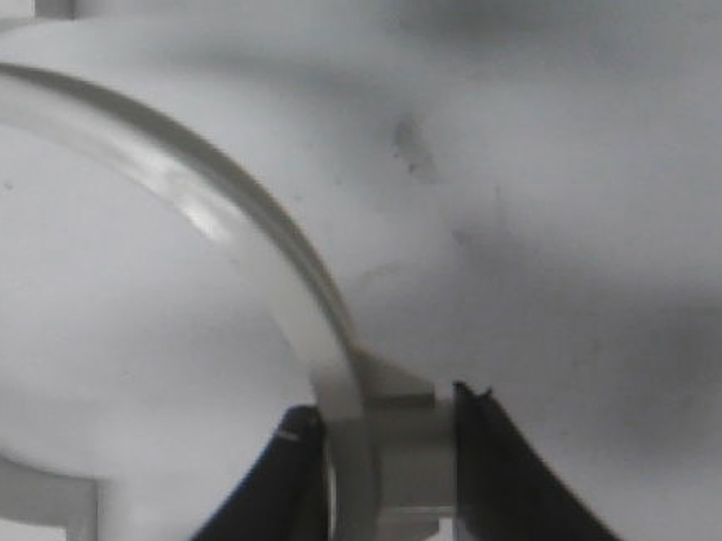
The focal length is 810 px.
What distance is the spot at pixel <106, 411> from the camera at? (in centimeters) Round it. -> Close to 20 centimeters.
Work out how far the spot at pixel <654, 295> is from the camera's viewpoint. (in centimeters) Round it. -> 20 centimeters from the camera.
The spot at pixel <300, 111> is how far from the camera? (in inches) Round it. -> About 7 inches.
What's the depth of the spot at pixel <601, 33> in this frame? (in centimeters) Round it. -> Its depth is about 18 centimeters.
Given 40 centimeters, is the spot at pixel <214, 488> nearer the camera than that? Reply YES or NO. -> YES
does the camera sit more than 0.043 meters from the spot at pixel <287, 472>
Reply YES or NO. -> YES
